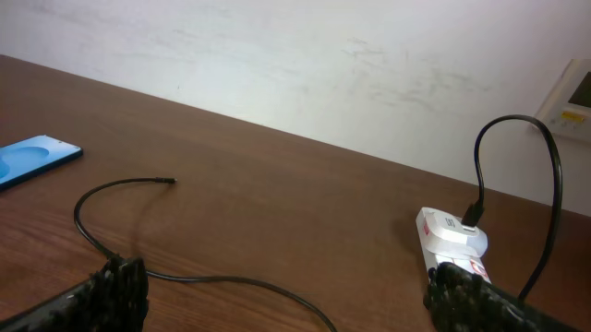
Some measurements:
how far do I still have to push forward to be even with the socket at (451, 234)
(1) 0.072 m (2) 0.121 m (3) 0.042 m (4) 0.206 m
4

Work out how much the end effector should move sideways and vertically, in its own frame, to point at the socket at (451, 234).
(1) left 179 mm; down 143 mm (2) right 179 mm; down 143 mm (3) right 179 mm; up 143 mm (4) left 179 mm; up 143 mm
2

